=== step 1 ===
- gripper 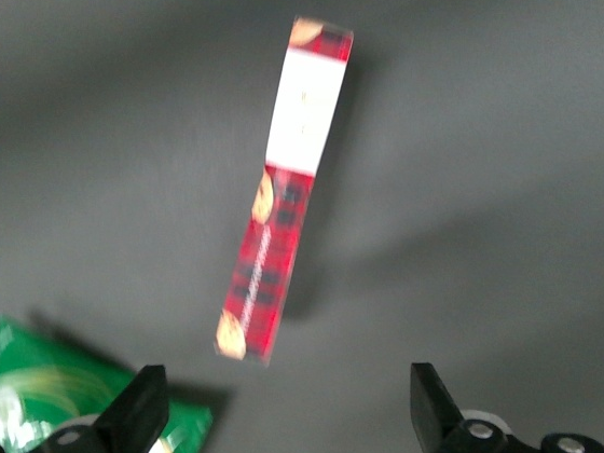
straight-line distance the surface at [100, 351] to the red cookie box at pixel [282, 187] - 24 centimeters
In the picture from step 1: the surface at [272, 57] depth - 32 centimeters
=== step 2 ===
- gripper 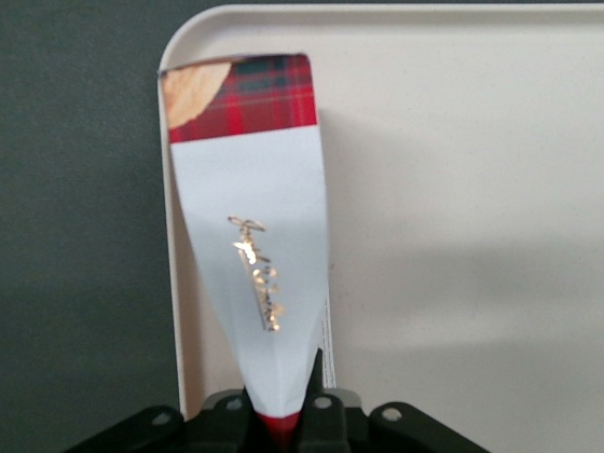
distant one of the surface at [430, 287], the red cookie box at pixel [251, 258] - The surface at [430, 287]
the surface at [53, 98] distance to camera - 18 centimeters
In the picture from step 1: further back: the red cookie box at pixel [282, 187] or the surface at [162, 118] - The surface at [162, 118]
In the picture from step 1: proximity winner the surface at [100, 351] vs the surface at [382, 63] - The surface at [382, 63]
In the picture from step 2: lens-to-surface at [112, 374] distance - 19 centimeters
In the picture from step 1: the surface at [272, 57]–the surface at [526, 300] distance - 28 centimeters
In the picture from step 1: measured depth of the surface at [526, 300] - 33 centimeters
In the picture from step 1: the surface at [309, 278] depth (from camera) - 35 centimeters
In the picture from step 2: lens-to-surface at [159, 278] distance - 19 centimeters
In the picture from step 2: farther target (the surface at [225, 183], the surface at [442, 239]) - The surface at [442, 239]
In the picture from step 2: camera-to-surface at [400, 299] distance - 20 centimeters
